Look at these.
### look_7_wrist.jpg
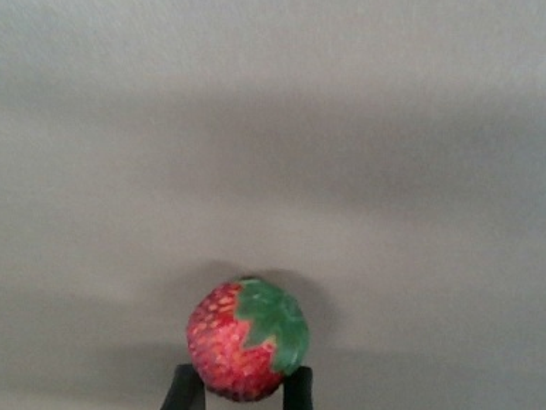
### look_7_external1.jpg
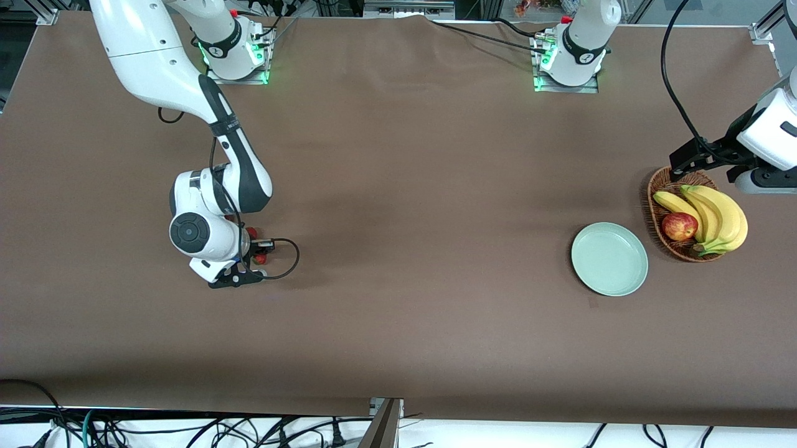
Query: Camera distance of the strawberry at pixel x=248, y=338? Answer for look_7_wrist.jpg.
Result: About 145 millimeters
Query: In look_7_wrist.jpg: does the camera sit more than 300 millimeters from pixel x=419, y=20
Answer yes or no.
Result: No
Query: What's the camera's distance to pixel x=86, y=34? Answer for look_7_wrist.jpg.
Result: About 145 millimeters
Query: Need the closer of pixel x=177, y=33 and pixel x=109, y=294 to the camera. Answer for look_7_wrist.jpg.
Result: Pixel x=177, y=33
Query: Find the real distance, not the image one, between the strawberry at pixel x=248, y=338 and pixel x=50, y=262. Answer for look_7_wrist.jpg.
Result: About 66 millimeters
